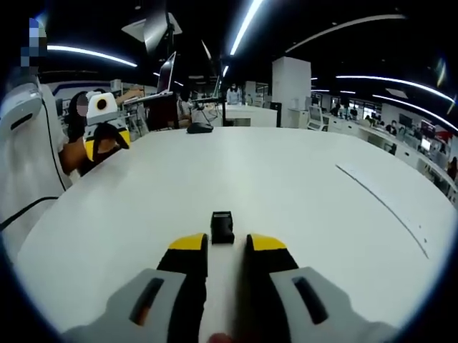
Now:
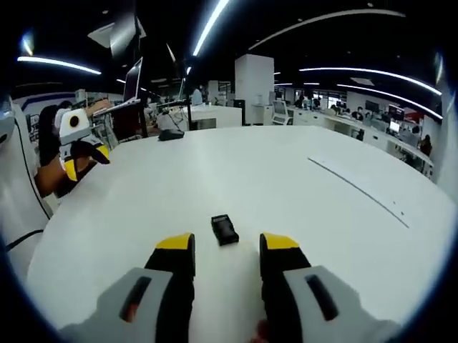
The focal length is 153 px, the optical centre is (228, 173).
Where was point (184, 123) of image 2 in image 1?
[219, 120]
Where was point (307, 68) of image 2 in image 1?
[343, 76]
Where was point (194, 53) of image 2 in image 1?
[231, 53]
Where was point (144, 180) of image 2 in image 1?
[163, 168]
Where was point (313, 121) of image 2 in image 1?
[347, 131]
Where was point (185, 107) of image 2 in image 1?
[220, 105]
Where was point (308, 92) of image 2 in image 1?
[345, 101]
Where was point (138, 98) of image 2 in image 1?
[170, 91]
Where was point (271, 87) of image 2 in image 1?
[308, 92]
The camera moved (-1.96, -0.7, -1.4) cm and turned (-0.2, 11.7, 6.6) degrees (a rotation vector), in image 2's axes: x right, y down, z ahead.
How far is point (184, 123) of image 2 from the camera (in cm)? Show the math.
In image 1: (219, 120)
Lens distortion: small
Corrected for the turn = (219, 120) rotated by (0.2, -11.7, -6.6) degrees = (180, 121)
Shift in x = 180 - 184 = -4 px, too small to triangulate
Depth by eye ~ 192.5 cm
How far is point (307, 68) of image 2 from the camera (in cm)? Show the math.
In image 1: (343, 76)
Lens distortion: too large to triangulate
Depth by eye ~ 382.3 cm
